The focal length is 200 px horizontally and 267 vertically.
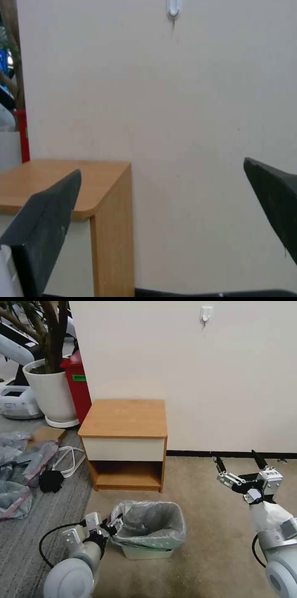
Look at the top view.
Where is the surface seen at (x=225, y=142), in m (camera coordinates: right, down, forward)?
(0.263, -0.015, 0.682)

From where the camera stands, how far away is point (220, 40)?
633mm

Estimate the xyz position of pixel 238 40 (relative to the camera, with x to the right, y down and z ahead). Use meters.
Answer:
(0.281, -0.254, 0.625)

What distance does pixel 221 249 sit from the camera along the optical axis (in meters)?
0.749

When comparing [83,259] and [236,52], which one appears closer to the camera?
[83,259]

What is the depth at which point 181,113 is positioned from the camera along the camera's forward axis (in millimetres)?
688

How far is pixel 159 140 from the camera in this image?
0.716 metres

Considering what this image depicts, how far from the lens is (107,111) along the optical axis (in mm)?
728

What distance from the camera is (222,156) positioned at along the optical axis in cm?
69.1

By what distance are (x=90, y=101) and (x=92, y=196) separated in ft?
1.128

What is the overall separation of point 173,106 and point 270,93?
0.306m

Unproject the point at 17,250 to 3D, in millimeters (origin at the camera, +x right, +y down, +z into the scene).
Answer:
(-46, 27, 69)

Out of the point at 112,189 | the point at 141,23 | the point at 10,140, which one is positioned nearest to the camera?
the point at 112,189

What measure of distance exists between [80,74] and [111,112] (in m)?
0.153

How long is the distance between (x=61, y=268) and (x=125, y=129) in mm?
392

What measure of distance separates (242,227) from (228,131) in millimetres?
272

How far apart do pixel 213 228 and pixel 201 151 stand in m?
0.228

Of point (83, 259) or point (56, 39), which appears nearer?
point (83, 259)

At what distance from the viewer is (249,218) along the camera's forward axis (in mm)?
712

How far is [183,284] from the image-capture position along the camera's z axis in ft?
2.620

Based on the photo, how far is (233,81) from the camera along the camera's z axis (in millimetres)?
647

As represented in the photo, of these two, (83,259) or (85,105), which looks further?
(85,105)

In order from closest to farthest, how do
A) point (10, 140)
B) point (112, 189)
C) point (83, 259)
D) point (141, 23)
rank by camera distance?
1. point (83, 259)
2. point (112, 189)
3. point (141, 23)
4. point (10, 140)
